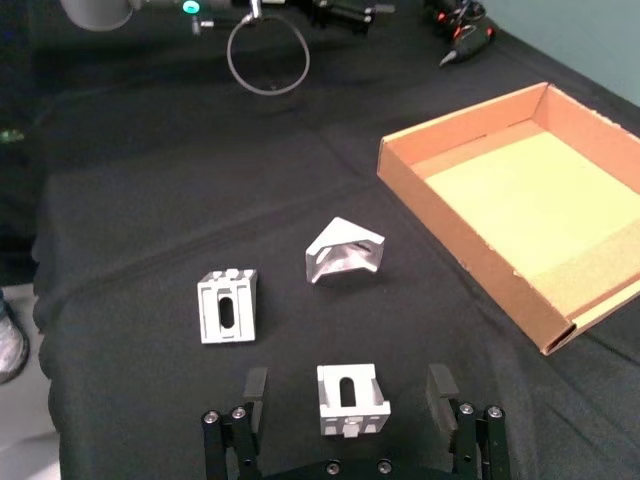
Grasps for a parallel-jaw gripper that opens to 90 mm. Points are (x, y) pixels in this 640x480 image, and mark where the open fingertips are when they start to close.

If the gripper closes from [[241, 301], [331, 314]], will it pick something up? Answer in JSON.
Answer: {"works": false, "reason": "finger_hits_object"}

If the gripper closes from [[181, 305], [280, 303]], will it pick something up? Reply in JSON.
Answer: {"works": true}

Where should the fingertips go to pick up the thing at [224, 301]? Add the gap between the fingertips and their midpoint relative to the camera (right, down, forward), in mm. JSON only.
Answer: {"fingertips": [[190, 305], [271, 302]], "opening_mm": 55, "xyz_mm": [-60, 43, 269]}

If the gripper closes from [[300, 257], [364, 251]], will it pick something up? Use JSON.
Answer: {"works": false, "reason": "finger_hits_object"}

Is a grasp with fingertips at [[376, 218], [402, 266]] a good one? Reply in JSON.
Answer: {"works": false, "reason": "slips"}

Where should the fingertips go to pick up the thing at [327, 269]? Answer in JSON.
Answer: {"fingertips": [[311, 230], [356, 286]]}

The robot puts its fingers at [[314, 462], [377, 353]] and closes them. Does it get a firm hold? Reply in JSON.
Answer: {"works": true}

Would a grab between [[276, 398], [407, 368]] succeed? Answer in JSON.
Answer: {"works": true}

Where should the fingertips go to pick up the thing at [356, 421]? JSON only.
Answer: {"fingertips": [[299, 404], [396, 398]]}

